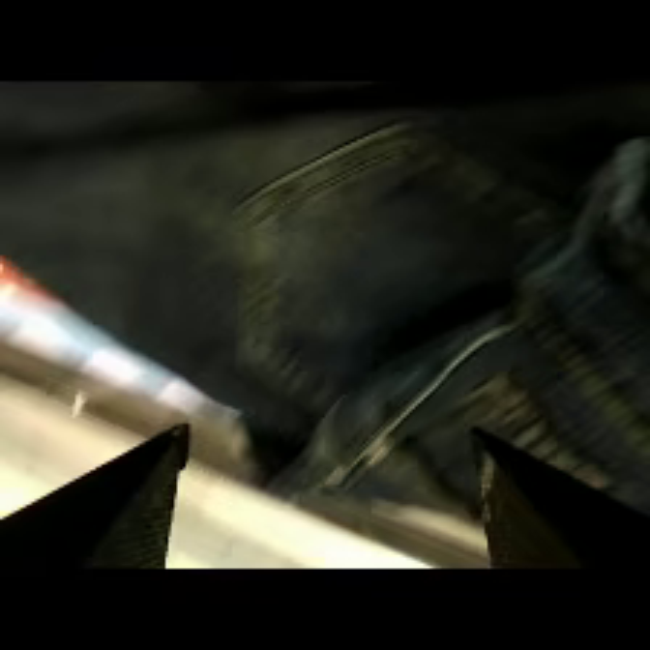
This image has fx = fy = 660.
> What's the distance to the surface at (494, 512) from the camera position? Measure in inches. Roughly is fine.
Approximately 6 in.
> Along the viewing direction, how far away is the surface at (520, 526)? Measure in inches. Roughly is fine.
Approximately 6 in.
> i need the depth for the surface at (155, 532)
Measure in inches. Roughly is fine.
Approximately 6 in.
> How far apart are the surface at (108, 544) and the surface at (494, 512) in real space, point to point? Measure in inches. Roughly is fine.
Approximately 4 in.
